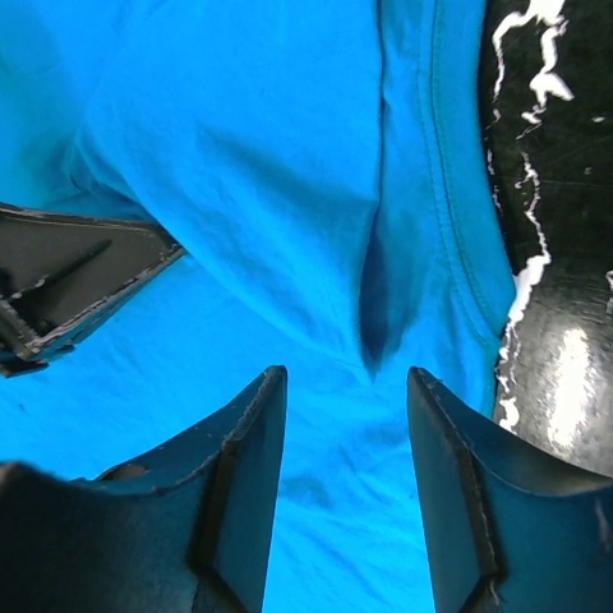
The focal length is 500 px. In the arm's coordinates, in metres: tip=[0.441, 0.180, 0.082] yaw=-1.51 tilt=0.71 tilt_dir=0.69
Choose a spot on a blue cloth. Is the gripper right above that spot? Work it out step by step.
Blue cloth: pixel (296, 137)
Going straight down, the gripper lands at: (416, 317)
Gap right in the picture ≈ -0.052 m
Gap up in the picture ≈ 0.069 m
Picture right, in the arm's axes = (cos(yaw), sin(yaw)) = (cos(-1.51), sin(-1.51)) = (0.061, -0.998)
Picture up, in the arm's axes = (-sin(yaw), cos(yaw)) = (0.998, 0.061)
Move = gap right × picture right + gap up × picture up = -0.052 × (0.061, -0.998) + 0.069 × (0.998, 0.061) = (0.066, 0.056) m
New position = tip + move = (0.441, 0.180) + (0.066, 0.056) = (0.507, 0.236) m
Distance to move = √(0.066² + 0.056²) = 0.087 m
Lined up (within 0.02 m)? 0.087 ≥ 0.02, so no
